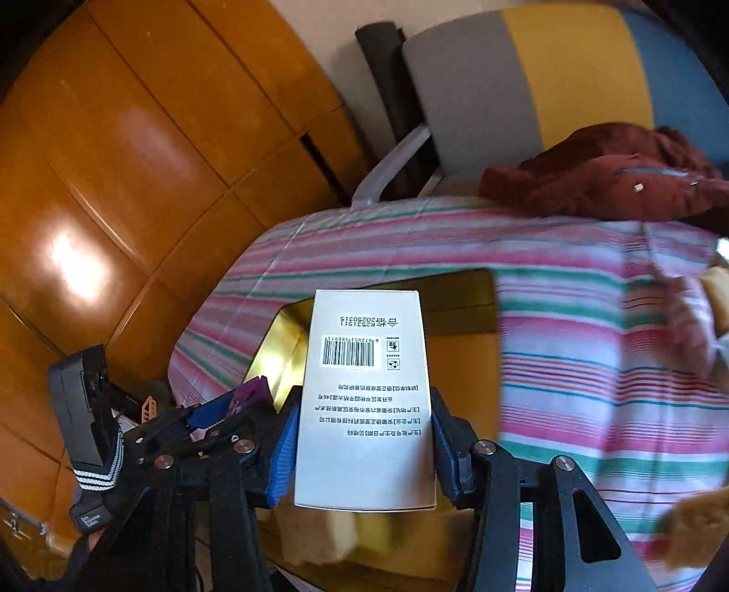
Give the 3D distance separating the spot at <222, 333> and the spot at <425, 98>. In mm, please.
Estimated: 906 millimeters.
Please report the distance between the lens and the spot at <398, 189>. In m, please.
Estimated at 1.151 meters.
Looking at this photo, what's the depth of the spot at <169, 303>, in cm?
Depth: 72.0 centimeters.
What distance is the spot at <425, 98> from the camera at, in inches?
26.9 inches or so.
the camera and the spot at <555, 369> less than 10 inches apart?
Yes
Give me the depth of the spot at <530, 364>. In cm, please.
About 20.5 centimeters.
